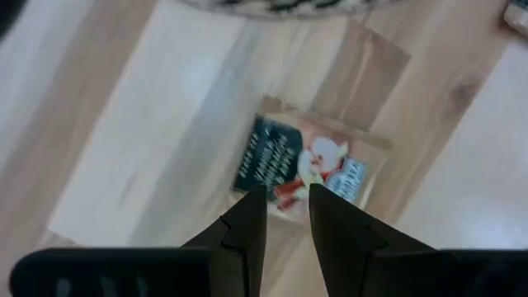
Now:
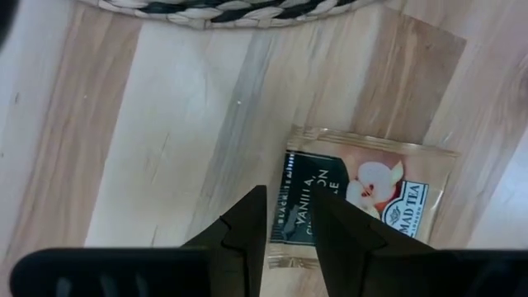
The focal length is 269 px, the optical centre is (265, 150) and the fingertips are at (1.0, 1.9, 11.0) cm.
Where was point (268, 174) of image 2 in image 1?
[240, 133]
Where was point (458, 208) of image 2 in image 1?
[390, 189]
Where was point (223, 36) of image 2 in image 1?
[221, 19]
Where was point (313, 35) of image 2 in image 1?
[291, 31]
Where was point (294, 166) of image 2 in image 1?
[261, 130]
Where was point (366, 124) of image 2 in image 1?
[325, 107]
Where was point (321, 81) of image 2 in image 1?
[293, 67]
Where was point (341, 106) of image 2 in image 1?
[307, 89]
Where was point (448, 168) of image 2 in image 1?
[385, 156]
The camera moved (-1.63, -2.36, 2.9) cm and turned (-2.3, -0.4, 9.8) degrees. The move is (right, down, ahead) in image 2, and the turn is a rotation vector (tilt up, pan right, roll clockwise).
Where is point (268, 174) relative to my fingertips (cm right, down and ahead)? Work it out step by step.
Match in image 1: (240, 133)
Lens distortion: small
Without the rotation = (240, 133) rotated by (2.3, 0.4, -9.8) degrees = (238, 127)
Shift in y = 127 - 174 = -47 px
Pixels from centre = 127 - 150 = -23 px
Depth = (focal length * move down - pixels from centre * move ahead) / shift = (269 * (-2.36) - (-23) * 2.9) / (-47) = (-634.84 - (-66.7)) / (-47) = -568.14 / (-47) = 12.1 cm
Right of the camera = (x - centre x) * depth / focal length = (268 - 265) * 12.1 / 269 = 0.1 cm
Down from the camera = (y - centre y) * depth / focal length = (174 - 150) * 12.1 / 269 = 1.1 cm
From the fingertips = (right, down, depth) - fingertips = (0.1, 1.1, 12.1) - (1.0, 1.9, 11.0) = (-0.9, -0.8, 1.1) cm
Would closing now pinch that exact spot? maybe
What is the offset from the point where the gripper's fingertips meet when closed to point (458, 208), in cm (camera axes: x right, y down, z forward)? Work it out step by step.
Match in image 1: (390, 189)
Lens distortion: small
Without the rotation = (390, 189) rotated by (2.3, 0.4, -9.8) degrees = (396, 156)
Shift in x = 396 - 458 = -62 px
Pixels from centre = 396 - 265 = 131 px
Depth = (focal length * move right - pixels from centre * move ahead) / shift = (269 * (-1.63) - 131 * 2.9) / (-62) = (-438.47 - 379.9) / (-62) = -818.37 / (-62) = 13.2 cm
Right of the camera = (x - centre x) * depth / focal length = (458 - 265) * 13.2 / 269 = 9.5 cm
Down from the camera = (y - centre y) * depth / focal length = (208 - 150) * 13.2 / 269 = 2.8 cm
From the fingertips = (right, down, depth) - fingertips = (9.5, 2.8, 13.2) - (1.0, 1.9, 11.0) = (8.5, 0.9, 2.2) cm
Would closing now pinch that exact spot? no
